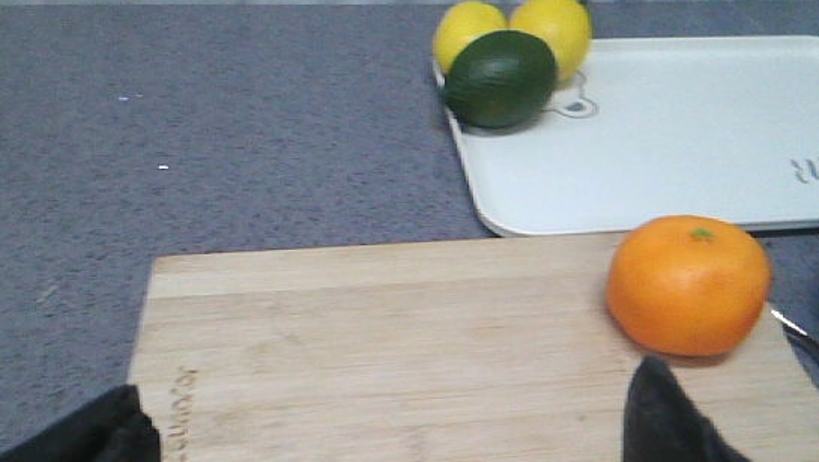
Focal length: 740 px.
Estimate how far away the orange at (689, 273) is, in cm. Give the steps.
True size ≈ 6.8 cm
Edge pixels: (676, 354), (699, 216)
Size in pixels = √((699 - 676)² + (354 - 216)²) = 140 px
Distance = focal length × true size / size in pixels = 740 × 6.8 / 140 = 35.9 cm
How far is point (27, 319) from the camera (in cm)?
38.8
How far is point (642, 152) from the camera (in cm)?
53.1
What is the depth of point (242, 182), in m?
0.487
